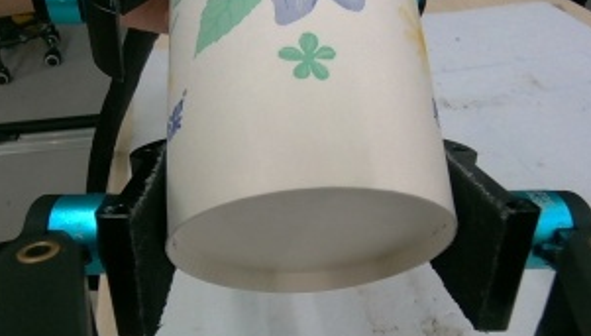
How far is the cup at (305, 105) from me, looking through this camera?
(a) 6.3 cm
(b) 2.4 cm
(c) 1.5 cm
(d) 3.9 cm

a

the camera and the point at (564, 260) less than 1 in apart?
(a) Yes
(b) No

b

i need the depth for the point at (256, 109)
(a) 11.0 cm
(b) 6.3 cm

b

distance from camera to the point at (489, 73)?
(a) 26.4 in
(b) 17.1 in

b

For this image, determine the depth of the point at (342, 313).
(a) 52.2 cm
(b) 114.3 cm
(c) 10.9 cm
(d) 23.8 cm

d

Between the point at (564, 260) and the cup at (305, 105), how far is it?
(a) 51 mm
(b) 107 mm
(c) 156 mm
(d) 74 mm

a

